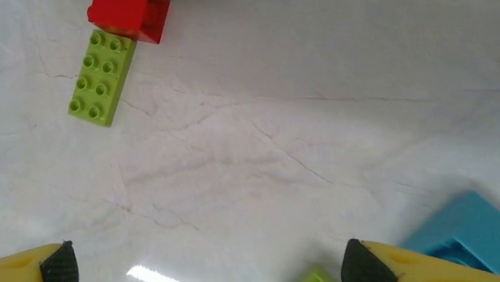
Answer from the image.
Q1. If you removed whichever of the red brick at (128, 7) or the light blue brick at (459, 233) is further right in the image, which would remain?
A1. The red brick.

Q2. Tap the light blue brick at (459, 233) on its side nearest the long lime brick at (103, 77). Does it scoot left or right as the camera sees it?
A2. Right.

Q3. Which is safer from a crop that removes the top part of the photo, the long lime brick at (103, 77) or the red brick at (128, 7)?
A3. The long lime brick.

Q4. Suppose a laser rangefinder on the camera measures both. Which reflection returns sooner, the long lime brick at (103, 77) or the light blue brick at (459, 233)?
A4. The light blue brick.

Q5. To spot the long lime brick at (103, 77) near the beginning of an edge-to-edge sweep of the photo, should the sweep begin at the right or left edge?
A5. Left.

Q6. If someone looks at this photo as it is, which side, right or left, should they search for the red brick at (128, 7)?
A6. Left.

